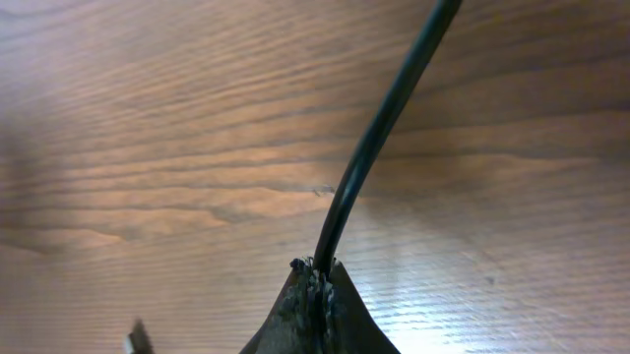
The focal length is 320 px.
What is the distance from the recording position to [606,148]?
0.146 meters

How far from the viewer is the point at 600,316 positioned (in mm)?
142

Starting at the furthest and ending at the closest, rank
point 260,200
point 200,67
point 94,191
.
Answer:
point 94,191 > point 200,67 > point 260,200

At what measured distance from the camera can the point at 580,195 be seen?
0.485 feet

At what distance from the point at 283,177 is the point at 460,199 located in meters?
0.100

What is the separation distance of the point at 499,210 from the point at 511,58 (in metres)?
0.078

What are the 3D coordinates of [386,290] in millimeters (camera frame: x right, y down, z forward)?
(40, 62, 171)

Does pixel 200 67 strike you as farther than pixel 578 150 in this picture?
Yes

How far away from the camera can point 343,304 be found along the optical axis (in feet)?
0.218

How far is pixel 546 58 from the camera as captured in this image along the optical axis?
15.7cm

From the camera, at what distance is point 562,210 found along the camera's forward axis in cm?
14.9

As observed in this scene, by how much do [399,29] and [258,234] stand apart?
0.484 feet

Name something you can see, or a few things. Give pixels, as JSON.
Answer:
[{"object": "cable", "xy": [379, 138]}]

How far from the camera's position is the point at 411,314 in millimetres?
166

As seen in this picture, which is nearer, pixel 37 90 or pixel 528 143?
pixel 528 143

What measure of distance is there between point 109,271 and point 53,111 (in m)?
0.149

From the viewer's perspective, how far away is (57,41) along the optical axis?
27.6 centimetres

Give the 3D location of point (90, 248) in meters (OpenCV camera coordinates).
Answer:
(-0.170, 0.056, 0.242)
